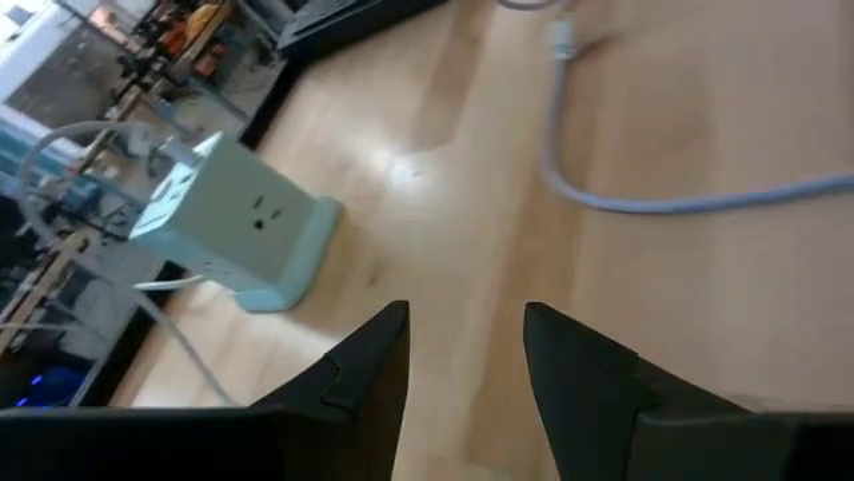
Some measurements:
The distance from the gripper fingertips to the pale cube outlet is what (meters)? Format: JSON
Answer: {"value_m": 0.186}
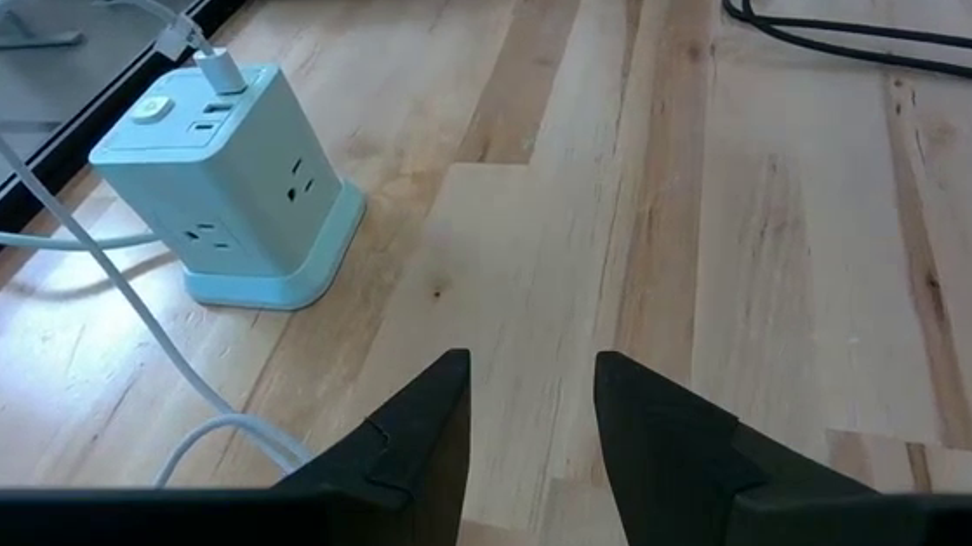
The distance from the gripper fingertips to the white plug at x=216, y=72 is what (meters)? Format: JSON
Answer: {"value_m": 0.196}
